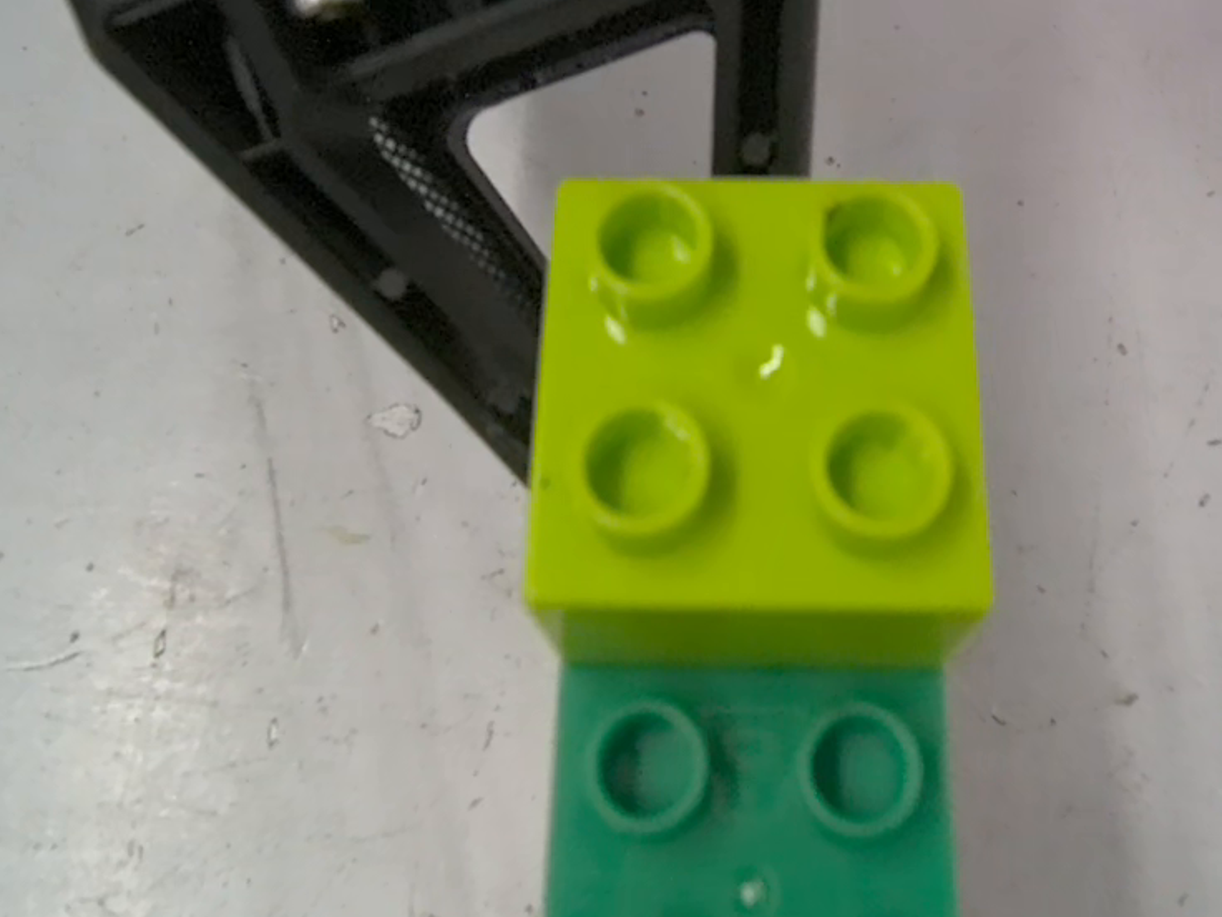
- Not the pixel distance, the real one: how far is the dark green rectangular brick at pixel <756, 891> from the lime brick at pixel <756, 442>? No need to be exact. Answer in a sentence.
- The straight-line distance between the dark green rectangular brick at pixel <756, 891> and the lime brick at pixel <756, 442> is 3 cm.
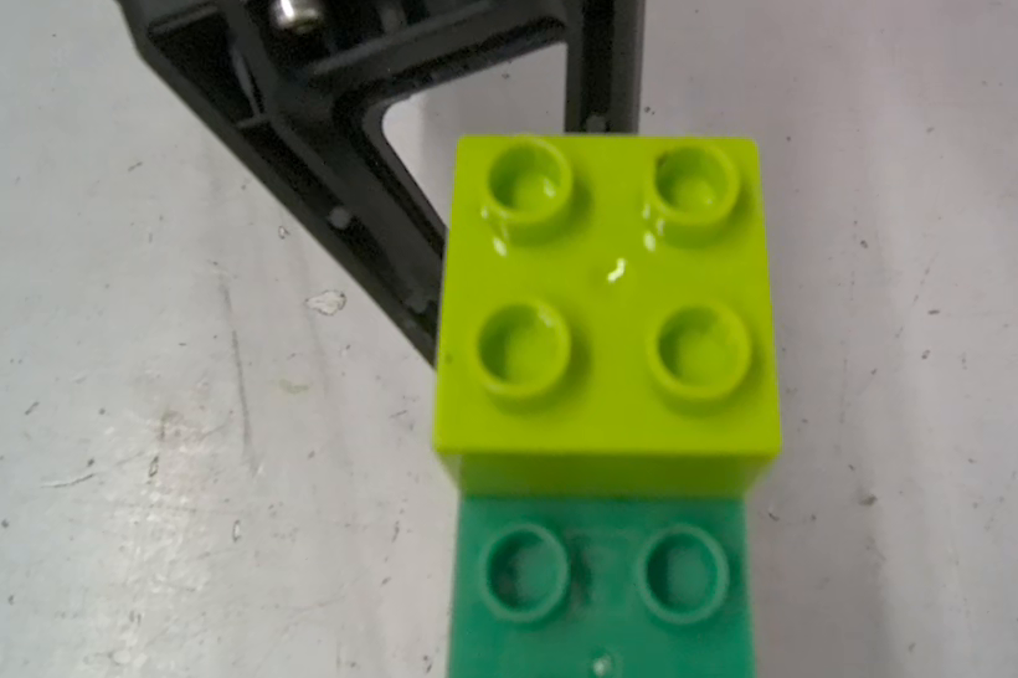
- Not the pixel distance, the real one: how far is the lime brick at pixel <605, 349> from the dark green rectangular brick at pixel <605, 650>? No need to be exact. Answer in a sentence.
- The straight-line distance between the lime brick at pixel <605, 349> and the dark green rectangular brick at pixel <605, 650> is 3 cm.
